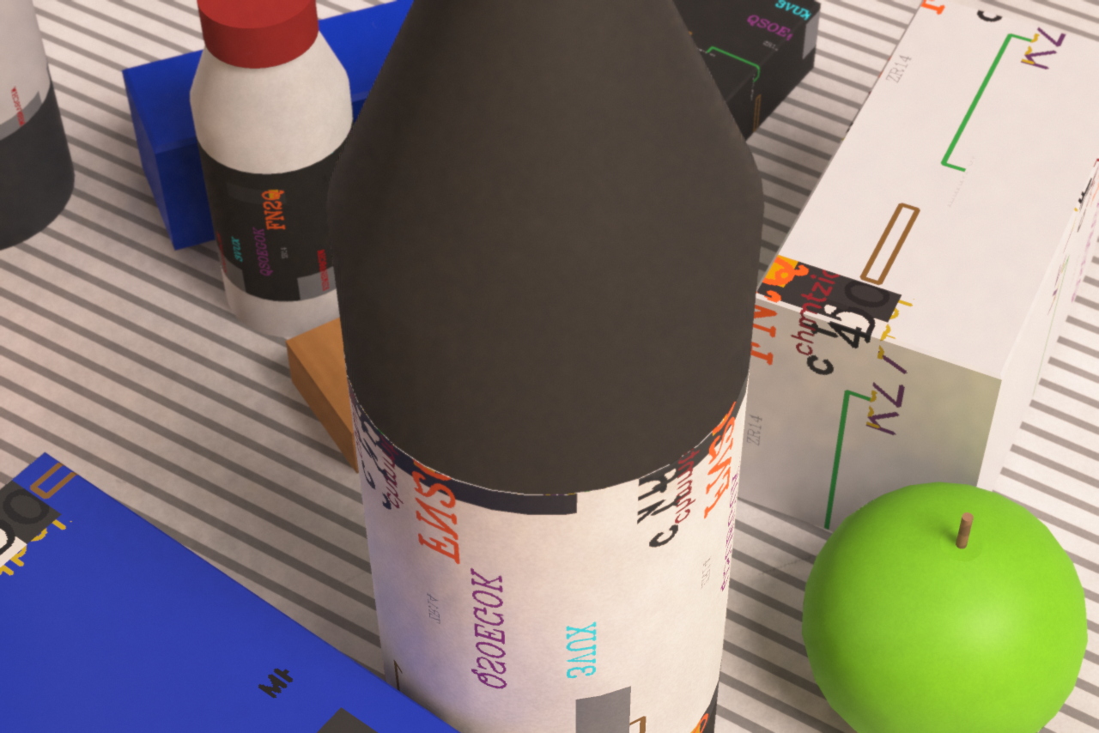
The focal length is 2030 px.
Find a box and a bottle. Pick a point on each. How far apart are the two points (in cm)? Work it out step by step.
Box: at (926, 269), depth ≈ 49.0 cm
Bottle: at (270, 157), depth ≈ 53.2 cm
Offset in the image plane ≈ 16.7 cm
Depth offset = 53.2 − 49.0 = 4.2 cm
Straight-line distance = √(offset in the image plane² + depth offset²) = √(16.7² + 4.2²) = 17.2 cm
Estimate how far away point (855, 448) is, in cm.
50.8
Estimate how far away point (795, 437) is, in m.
0.52
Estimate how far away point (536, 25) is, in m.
0.30
